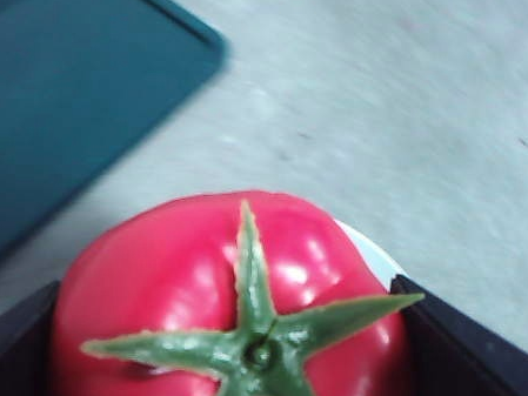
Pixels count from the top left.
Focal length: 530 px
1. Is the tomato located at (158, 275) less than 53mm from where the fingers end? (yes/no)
yes
